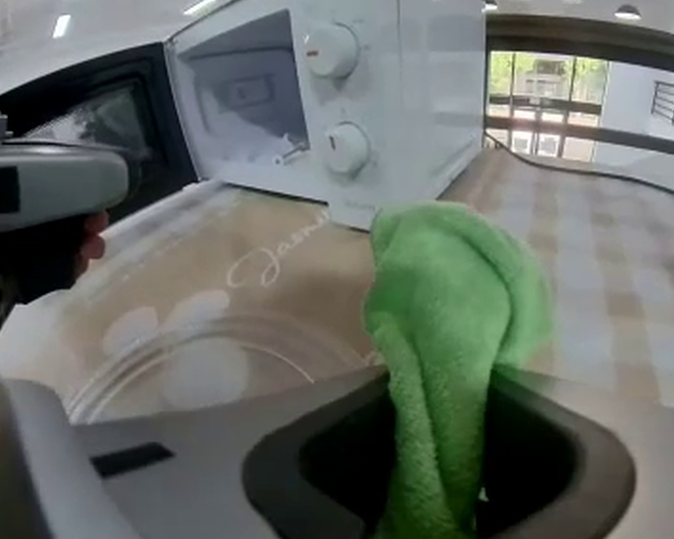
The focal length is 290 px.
### At what distance from the camera does pixel (227, 265) appear? Round it.
31 cm

### Compare pixel (654, 214) with the cloth located at (450, 282): which one is closer to the camera?
the cloth located at (450, 282)

### which of pixel (372, 200) and pixel (391, 313) does the camera see from farther away
pixel (372, 200)

### Distance from pixel (654, 214) to the cloth located at (450, 282)? Round it.
36 cm

### Please report the distance between the lens and pixel (452, 479). Round it.
8 cm

